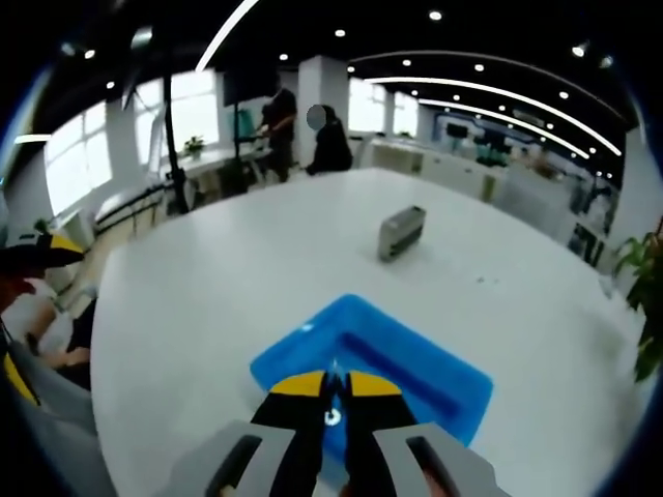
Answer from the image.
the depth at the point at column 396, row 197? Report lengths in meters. 0.639 meters
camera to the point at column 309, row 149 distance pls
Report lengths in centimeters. 318.0 centimeters
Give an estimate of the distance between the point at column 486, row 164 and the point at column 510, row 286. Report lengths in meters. 4.480 meters
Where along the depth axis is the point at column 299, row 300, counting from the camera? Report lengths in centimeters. 28.3 centimeters
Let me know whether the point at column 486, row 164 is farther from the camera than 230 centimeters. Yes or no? yes
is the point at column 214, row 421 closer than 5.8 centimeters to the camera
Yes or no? no
